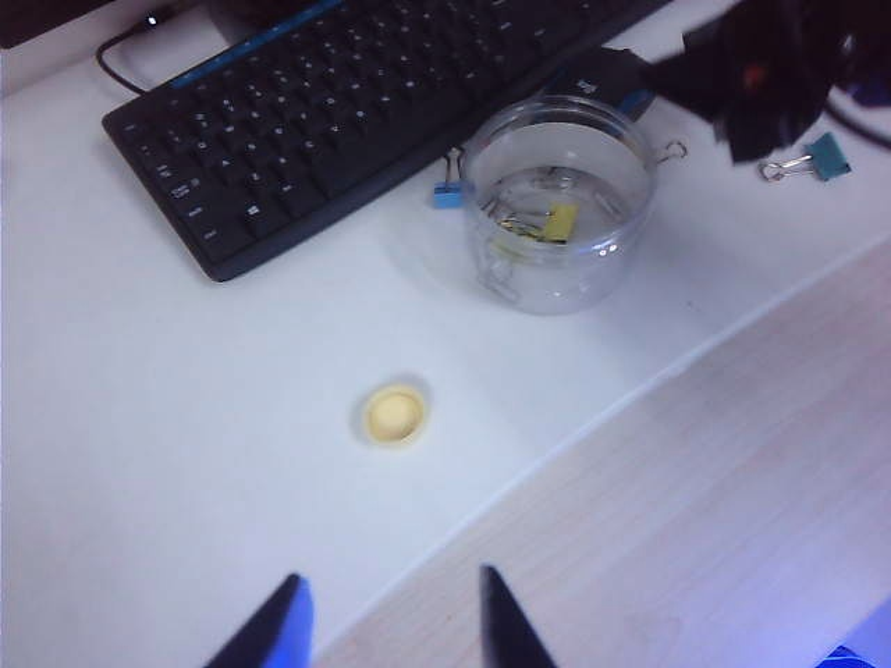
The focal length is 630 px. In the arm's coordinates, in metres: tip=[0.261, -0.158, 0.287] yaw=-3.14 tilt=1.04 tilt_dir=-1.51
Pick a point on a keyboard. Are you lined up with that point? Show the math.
Keyboard: pixel (273, 138)
Spot straight below the gripper: (479, 667)
Error right in the image ≈ -0.126 m
Error up in the image ≈ 0.286 m
Image right, in the arm's axes = (cos(yaw), sin(yaw)) = (cos(-3.14), sin(-3.14)) = (-1.000, -0.002)
Image up, in the arm's axes = (-sin(yaw), cos(yaw)) = (0.002, -1.000)
Move = error right × image right + error up × image up = -0.126 × (-1.000, -0.002) + 0.286 × (0.002, -1.000) = (0.127, -0.286) m
Target = tip + move = (0.261, -0.158) + (0.127, -0.286) = (0.388, -0.444) m
Length of the move = √(0.127² + (-0.286)²) = 0.313 m
Lined up (within 0.02 m)? 0.313 ≥ 0.02, so no
